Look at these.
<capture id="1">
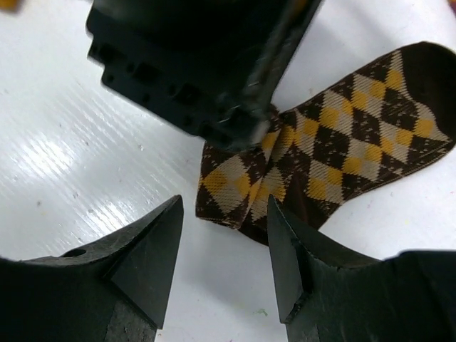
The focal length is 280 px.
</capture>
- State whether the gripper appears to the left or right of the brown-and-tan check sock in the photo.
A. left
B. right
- A
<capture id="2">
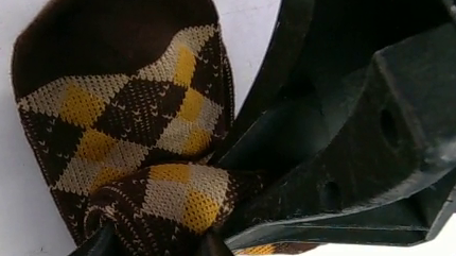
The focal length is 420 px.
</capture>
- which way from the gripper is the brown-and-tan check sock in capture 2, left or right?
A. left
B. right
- A
